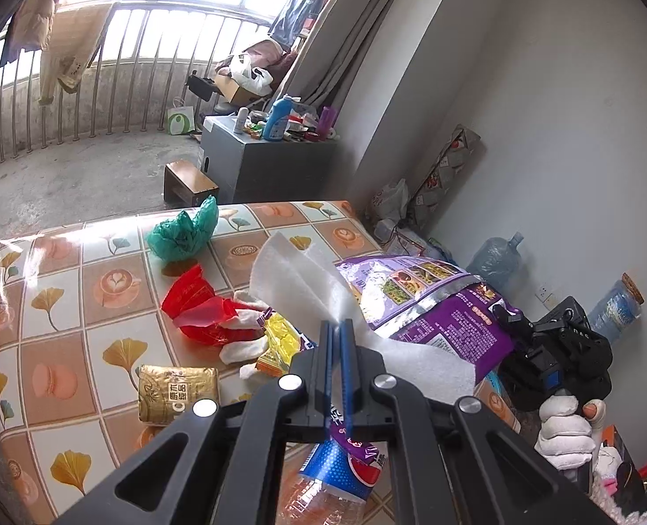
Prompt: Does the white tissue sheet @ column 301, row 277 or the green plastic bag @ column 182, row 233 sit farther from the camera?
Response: The green plastic bag.

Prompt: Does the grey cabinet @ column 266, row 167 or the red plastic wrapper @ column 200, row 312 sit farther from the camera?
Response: The grey cabinet.

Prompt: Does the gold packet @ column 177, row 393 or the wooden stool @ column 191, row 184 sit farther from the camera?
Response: The wooden stool.

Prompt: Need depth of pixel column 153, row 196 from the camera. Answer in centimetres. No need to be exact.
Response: About 111 centimetres.

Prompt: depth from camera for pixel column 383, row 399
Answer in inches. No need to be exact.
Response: About 3 inches.

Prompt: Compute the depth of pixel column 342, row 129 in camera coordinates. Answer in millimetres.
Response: About 1344 millimetres.

